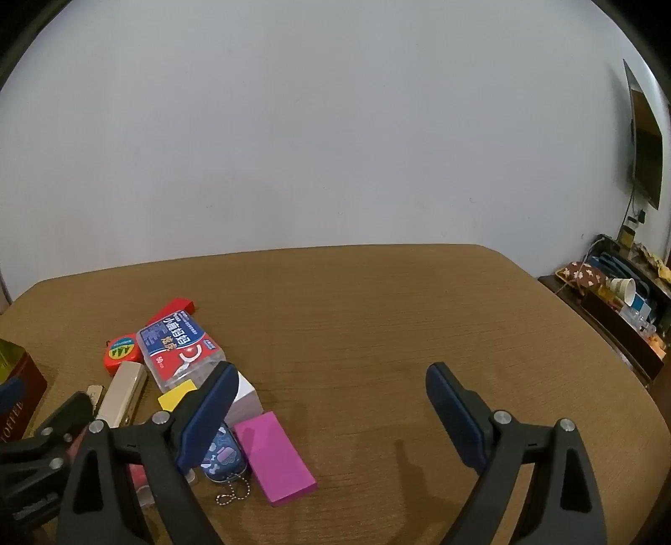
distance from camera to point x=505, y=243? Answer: 23.2 in
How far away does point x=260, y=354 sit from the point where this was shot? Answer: 11.1 in
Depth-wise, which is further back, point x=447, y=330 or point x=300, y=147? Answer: point x=300, y=147
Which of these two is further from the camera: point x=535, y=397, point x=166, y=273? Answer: point x=166, y=273
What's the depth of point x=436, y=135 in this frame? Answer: 17.1 in
